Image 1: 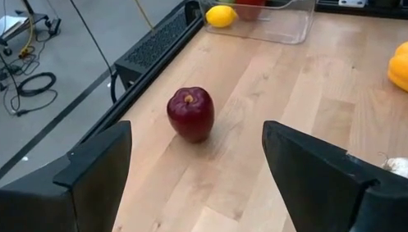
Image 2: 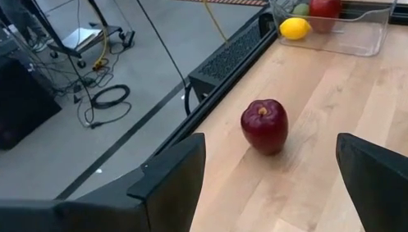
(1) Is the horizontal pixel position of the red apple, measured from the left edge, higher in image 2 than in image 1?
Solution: yes
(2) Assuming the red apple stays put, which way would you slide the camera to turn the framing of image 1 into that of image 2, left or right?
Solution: left
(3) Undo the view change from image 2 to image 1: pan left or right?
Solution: left
